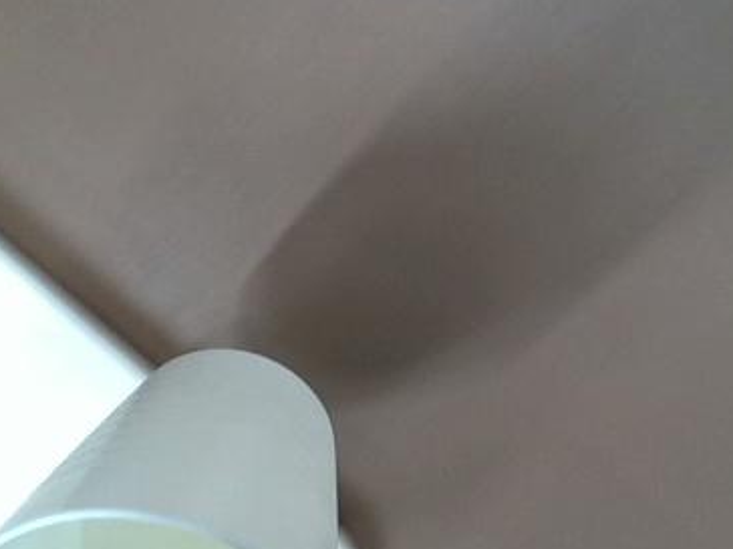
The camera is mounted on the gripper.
Give a pixel on the cup, and its distance along the optical axis in metres.
(x=164, y=507), 0.129 m
How far away from the viewer does the spot at pixel (x=611, y=308) sit? In metres, please.
0.233 m
